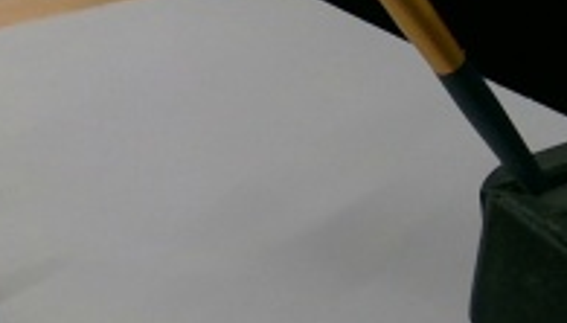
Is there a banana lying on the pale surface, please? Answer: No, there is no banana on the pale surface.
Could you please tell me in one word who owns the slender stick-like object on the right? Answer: Unknown
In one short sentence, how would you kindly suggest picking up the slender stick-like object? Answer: Please grip it gently around its shaft and lift it slowly, taking care not to disturb the dark object at its lower end.
What's the camera's distance to the spot @ (425, 16)? No need to be exact. Answer: About 0.14 m from the camera.
Straight-line distance, the surface at (475, 210) to the spot @ (425, 16)? No need to be exact. Answer: Close to 0.26 m.
Estimate depth: the surface at (318, 295). No need to be exact. Answer: Depth: 0.29 m.
